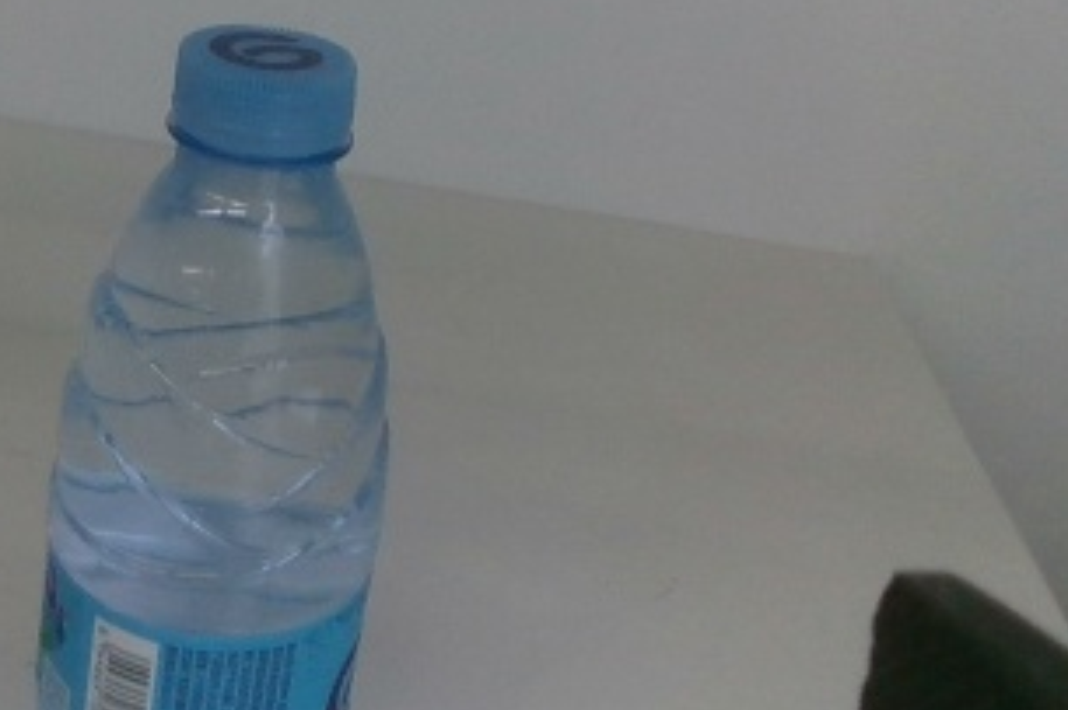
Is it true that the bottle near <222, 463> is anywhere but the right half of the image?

Yes

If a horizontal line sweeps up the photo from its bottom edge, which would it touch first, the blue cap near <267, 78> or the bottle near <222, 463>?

The bottle

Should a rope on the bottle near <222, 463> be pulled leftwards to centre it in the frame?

No

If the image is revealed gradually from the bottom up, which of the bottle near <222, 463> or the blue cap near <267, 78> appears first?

The bottle

